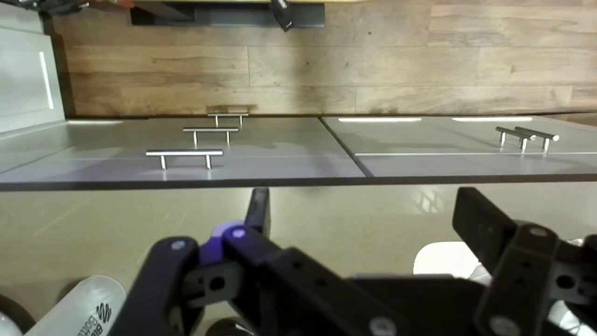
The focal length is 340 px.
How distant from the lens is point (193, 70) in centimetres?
134.9

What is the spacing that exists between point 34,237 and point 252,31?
3.524ft

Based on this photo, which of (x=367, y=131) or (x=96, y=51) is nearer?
(x=367, y=131)

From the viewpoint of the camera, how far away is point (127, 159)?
65.8cm

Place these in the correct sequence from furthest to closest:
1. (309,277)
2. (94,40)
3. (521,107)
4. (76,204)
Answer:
(521,107)
(94,40)
(76,204)
(309,277)

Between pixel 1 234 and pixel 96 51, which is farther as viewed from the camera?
pixel 96 51

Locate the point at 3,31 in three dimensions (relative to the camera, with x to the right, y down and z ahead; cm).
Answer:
(-87.1, -40.3, 100.7)

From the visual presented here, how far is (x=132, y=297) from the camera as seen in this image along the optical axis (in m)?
0.09

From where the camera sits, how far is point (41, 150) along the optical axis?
0.72 m

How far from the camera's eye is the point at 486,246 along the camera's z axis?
5.32 inches

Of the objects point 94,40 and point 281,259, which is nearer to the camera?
point 281,259

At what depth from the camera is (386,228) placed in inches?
20.12

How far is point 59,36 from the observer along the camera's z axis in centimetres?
128.2

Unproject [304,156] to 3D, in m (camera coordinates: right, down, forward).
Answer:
(0.008, -0.025, 0.684)

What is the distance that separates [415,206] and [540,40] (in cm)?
136.4

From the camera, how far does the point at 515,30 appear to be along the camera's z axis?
1.40 meters

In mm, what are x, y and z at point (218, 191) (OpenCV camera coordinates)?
(-114, 31, 479)

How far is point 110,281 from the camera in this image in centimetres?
49.6

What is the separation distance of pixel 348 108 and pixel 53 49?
3.687 ft

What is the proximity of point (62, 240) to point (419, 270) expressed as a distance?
0.53 m

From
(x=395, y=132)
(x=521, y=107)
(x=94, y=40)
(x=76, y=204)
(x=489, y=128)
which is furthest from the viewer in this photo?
(x=521, y=107)

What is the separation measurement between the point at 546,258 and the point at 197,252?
10.4 centimetres

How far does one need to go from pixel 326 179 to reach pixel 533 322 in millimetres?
448
